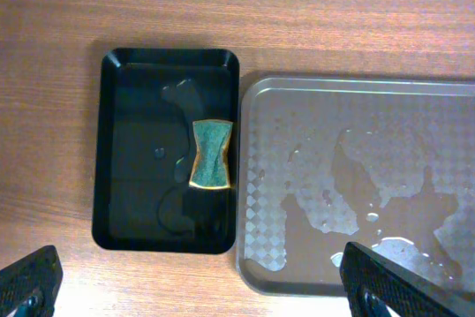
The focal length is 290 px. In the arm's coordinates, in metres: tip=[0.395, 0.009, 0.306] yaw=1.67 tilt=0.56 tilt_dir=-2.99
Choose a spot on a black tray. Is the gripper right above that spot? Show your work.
Black tray: at (140, 104)
Spot straight below the gripper: (208, 206)
Offset right in the image ≈ -0.102 m
Offset up in the image ≈ 0.146 m
Image right, in the arm's axes = (cos(yaw), sin(yaw)) = (cos(1.67), sin(1.67)) = (-0.099, 0.995)
Image up, in the arm's axes = (-sin(yaw), cos(yaw)) = (-0.995, -0.099)
Move = offset right × image right + offset up × image up = -0.102 × (-0.099, 0.995) + 0.146 × (-0.995, -0.099) = (-0.135, -0.116) m
Goal = tip + move = (0.395, 0.009) + (-0.135, -0.116) = (0.260, -0.107) m
Distance to move = √((-0.135)² + (-0.116)²) = 0.178 m
Lined up (within 0.02 m)? 0.178 ≥ 0.02, so no
